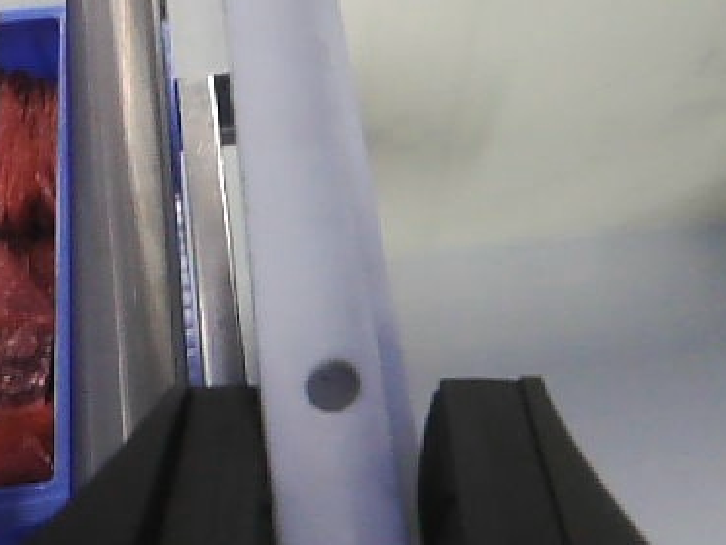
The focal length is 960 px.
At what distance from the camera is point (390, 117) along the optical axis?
297mm

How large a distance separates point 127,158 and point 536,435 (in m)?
0.283

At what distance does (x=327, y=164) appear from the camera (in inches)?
5.00

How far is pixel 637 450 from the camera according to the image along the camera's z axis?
0.334 m

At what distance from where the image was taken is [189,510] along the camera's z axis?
9.1 centimetres

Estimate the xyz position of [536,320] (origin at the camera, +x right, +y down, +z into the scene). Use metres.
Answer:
(0.062, 0.017, 0.350)

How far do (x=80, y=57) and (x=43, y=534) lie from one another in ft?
1.053

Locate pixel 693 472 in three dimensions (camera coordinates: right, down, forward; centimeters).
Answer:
(10.9, 6.6, 32.8)

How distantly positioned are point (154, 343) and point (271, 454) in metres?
0.236

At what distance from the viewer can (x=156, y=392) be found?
31.8cm

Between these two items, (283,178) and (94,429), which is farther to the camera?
(94,429)

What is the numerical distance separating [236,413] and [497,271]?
258 mm

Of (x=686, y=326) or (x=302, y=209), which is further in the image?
(x=686, y=326)

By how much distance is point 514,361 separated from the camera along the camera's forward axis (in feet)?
1.125

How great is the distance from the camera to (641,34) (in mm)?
270

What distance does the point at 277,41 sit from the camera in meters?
0.137

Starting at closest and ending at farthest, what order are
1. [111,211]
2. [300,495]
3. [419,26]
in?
1. [300,495]
2. [419,26]
3. [111,211]

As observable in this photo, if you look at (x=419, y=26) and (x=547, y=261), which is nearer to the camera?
(x=419, y=26)

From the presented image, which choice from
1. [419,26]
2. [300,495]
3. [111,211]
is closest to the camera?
[300,495]

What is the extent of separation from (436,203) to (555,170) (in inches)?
1.64

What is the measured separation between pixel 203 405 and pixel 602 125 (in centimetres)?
22.7

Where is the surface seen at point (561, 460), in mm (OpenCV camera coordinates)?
(19, 18, 97)

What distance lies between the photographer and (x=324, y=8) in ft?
0.467
